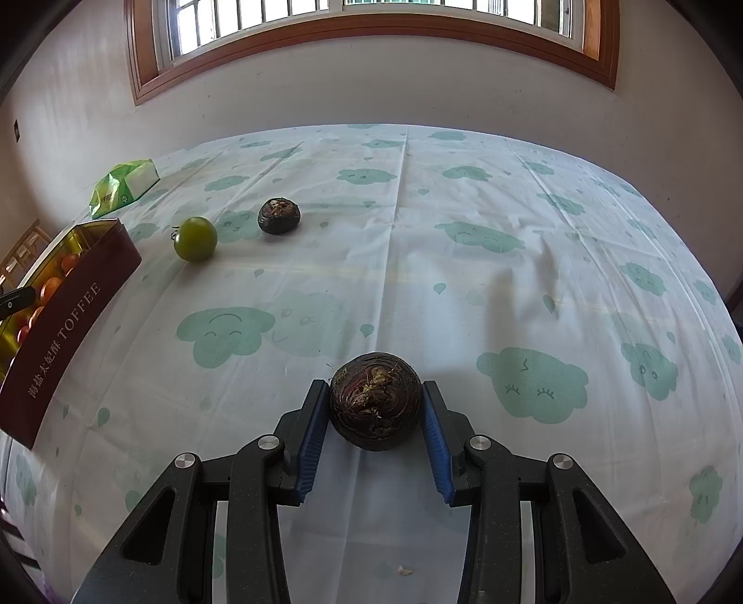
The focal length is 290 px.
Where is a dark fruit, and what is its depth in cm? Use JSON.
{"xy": [375, 390], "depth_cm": 10.3}
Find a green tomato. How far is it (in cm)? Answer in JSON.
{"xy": [194, 242], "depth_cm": 18.6}
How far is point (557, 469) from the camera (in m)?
0.061
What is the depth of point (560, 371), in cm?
13.1
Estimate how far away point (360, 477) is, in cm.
10.5
